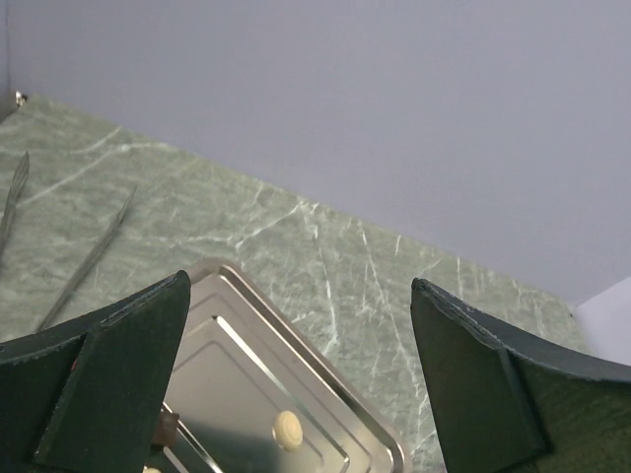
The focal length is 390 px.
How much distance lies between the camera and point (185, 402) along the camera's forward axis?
0.375m

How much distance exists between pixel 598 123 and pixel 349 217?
1.351 ft

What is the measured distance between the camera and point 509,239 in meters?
0.765

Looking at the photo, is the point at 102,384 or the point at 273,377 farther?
the point at 273,377

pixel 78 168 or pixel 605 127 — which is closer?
pixel 78 168

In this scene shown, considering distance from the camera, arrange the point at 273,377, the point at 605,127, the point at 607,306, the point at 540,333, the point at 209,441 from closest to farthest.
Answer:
the point at 209,441 < the point at 273,377 < the point at 605,127 < the point at 540,333 < the point at 607,306

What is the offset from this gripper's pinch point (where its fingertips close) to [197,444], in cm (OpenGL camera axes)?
(-10.3, -17.4, -20.7)

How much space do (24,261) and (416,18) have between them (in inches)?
20.56

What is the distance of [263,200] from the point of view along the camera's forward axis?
2.034ft

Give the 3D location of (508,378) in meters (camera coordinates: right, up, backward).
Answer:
(0.037, -0.027, -0.074)

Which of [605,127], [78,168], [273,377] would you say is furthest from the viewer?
[605,127]

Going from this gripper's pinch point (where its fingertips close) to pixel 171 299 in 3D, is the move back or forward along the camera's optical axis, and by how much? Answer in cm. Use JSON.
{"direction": "back", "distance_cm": 1.9}

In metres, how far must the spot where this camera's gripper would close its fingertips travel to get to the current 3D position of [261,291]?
0.357

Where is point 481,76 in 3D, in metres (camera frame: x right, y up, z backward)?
(0.231, 0.225, -0.528)

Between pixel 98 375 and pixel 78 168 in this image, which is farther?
pixel 78 168

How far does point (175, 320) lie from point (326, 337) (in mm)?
392

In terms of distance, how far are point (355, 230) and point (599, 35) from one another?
42.9 centimetres

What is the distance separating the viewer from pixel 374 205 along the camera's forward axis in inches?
27.42

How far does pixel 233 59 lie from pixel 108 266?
1.007 ft

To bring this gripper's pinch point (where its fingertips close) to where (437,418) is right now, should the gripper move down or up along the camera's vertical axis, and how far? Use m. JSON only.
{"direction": "down", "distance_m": 0.037}

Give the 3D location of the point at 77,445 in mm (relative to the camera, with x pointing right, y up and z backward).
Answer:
(-50, -44, -81)

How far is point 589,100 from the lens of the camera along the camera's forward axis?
552 mm

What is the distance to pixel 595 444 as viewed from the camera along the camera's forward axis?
0.056 m

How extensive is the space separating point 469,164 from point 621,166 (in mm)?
257

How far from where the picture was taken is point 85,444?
0.274 feet

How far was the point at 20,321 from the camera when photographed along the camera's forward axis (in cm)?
35.1

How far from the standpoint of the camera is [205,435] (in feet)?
1.198
